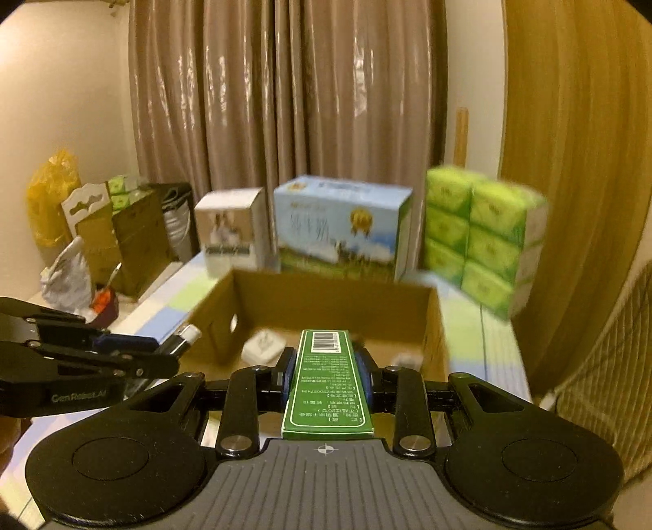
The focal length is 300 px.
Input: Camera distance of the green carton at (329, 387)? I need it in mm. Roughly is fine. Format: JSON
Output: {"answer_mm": 97}
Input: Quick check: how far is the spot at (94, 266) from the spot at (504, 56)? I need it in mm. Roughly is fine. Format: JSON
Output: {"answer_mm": 1564}
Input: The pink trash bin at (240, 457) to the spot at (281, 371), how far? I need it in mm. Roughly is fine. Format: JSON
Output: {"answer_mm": null}
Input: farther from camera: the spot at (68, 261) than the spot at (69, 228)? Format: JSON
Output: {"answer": false}
